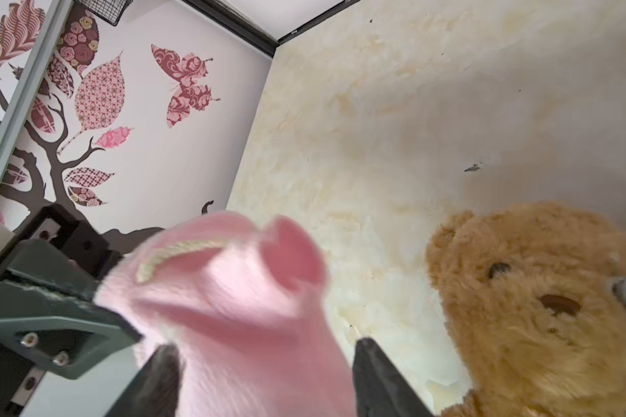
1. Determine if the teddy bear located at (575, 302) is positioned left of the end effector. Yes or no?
no
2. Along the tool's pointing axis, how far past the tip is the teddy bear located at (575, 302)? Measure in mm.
about 60 millimetres
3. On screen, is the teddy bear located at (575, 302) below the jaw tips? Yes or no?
no
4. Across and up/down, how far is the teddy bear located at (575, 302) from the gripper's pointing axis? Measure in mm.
right: 158 millimetres; down: 48 millimetres
